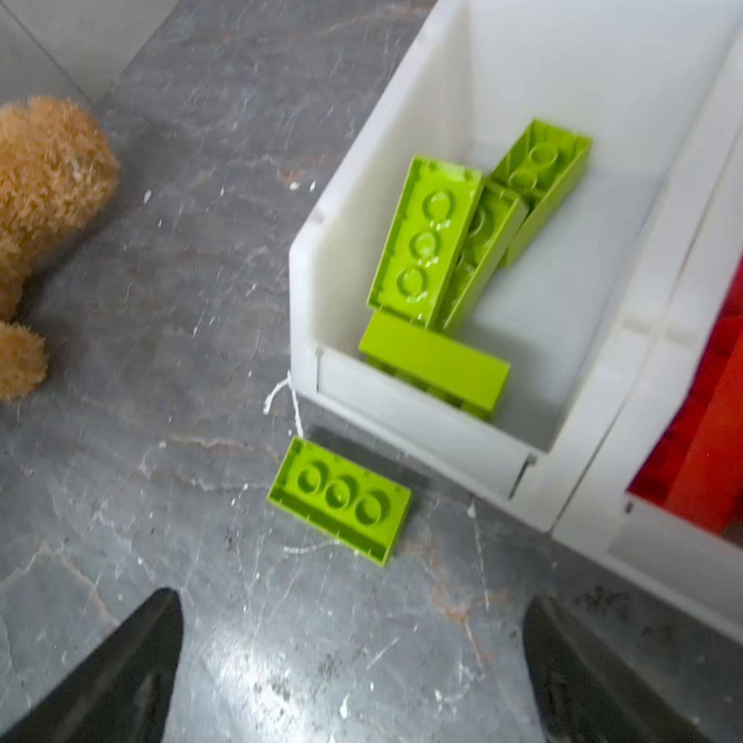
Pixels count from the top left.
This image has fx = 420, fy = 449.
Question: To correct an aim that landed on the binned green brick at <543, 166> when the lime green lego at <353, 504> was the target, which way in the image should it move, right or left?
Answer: left

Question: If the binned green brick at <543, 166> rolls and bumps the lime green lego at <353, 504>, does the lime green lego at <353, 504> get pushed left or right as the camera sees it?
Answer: left

